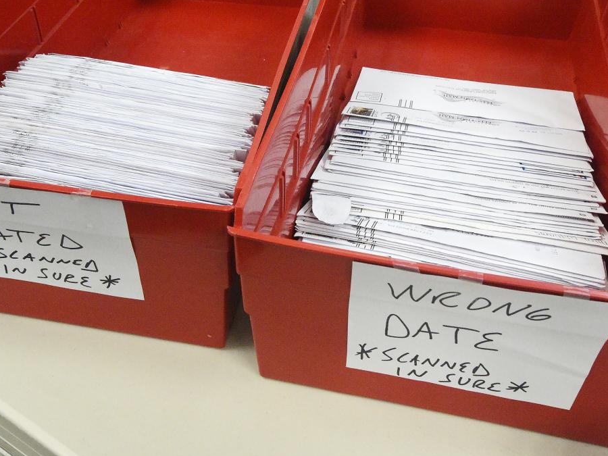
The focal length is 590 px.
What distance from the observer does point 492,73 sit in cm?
109

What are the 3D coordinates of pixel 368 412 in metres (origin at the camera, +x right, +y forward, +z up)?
(0.07, 0.64, -0.20)

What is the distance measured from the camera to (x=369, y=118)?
34.7 inches

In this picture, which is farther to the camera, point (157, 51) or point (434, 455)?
point (157, 51)

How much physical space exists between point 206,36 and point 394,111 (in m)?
0.44

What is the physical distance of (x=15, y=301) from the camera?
69 centimetres

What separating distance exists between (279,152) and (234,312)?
206 millimetres

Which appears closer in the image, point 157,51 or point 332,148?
point 332,148

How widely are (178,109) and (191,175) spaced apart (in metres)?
0.15

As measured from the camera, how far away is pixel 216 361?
675mm

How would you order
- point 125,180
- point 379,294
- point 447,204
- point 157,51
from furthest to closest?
point 157,51
point 447,204
point 125,180
point 379,294

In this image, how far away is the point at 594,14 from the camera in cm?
104

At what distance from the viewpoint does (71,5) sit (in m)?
0.99

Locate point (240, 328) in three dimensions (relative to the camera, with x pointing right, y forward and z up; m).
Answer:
(-0.08, 0.71, -0.12)

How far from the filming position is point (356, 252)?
1.64 ft

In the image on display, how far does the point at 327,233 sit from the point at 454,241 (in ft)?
0.48

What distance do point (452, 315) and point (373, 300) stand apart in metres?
0.07

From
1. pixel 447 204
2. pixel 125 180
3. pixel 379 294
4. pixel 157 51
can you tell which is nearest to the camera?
pixel 379 294

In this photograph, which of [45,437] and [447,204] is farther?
[447,204]

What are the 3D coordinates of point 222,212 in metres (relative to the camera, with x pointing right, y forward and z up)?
(-0.07, 0.52, 0.01)

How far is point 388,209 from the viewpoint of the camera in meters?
0.73

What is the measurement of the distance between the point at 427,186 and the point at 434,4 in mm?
571

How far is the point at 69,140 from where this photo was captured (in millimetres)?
680
